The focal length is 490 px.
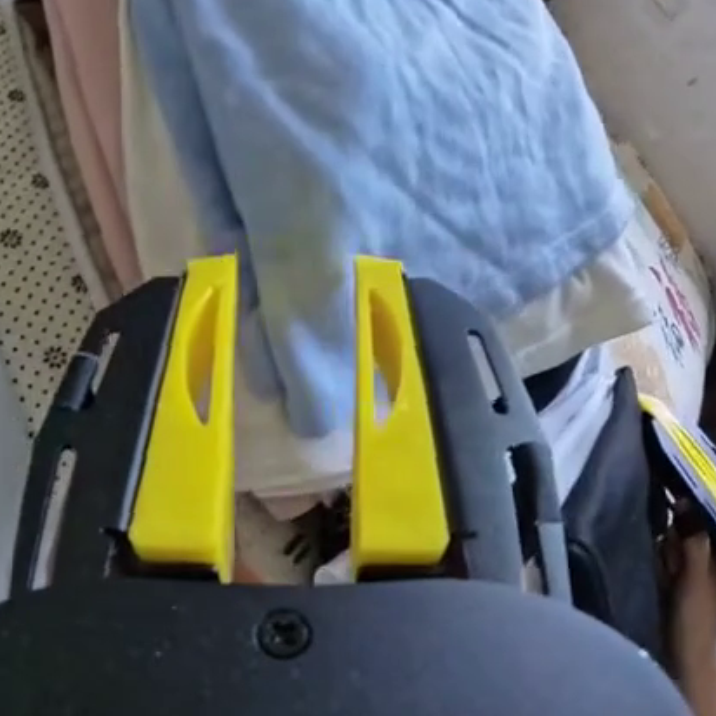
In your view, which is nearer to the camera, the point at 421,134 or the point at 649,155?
the point at 421,134

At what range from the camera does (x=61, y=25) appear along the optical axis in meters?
0.216

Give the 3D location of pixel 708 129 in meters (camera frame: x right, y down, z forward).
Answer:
(1.101, -0.620, 1.177)

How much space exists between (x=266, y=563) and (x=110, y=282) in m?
0.185

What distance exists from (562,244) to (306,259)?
0.611 ft

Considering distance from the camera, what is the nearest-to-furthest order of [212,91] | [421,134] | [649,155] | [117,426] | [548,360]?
[117,426] < [212,91] < [421,134] < [548,360] < [649,155]

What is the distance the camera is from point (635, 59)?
1.198 metres

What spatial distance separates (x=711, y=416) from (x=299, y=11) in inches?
51.24

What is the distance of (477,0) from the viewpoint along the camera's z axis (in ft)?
0.887

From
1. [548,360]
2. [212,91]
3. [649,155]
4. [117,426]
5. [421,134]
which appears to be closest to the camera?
[117,426]

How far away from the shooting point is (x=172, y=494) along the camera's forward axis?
0.070 m

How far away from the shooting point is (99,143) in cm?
23.5

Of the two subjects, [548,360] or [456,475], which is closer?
[456,475]

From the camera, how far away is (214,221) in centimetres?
22.4

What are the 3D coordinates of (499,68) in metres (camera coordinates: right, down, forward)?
(0.101, -0.187, 0.282)

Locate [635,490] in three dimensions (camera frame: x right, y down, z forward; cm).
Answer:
(18.3, 9.4, 29.8)

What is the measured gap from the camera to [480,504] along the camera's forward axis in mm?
74

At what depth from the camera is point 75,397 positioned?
0.257 feet

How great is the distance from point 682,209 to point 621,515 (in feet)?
4.759

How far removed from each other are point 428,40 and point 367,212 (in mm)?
121

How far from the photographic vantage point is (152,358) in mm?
86

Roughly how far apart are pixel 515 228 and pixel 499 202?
0.020 m

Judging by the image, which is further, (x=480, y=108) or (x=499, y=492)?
(x=480, y=108)
